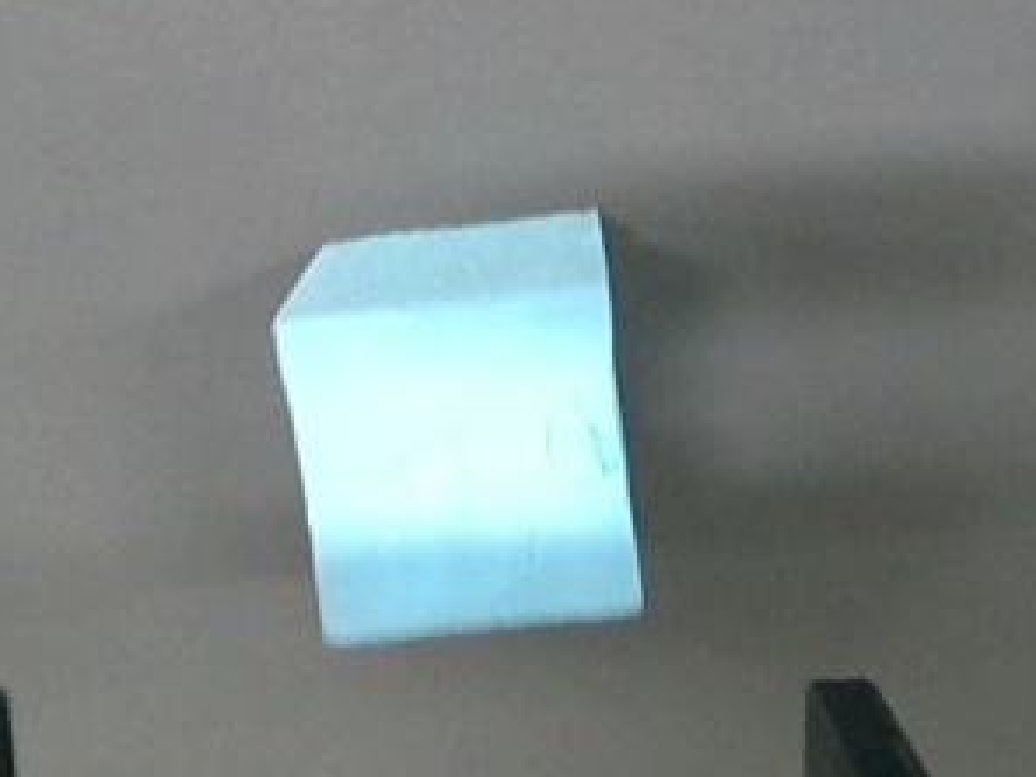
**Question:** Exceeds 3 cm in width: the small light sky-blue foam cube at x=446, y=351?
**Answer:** Yes

